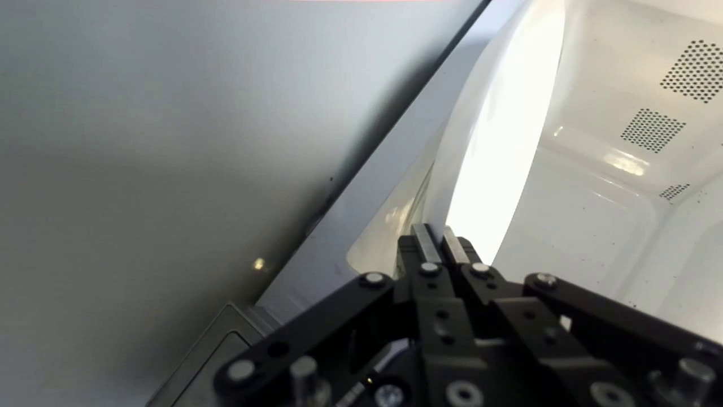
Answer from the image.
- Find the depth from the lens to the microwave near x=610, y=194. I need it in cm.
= 46.4
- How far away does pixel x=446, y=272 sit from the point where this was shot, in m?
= 0.128
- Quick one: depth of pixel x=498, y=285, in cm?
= 12.0
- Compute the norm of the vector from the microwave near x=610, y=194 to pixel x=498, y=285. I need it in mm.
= 433
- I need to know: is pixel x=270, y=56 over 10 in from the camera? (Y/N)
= N
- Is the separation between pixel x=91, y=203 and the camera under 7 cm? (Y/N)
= N
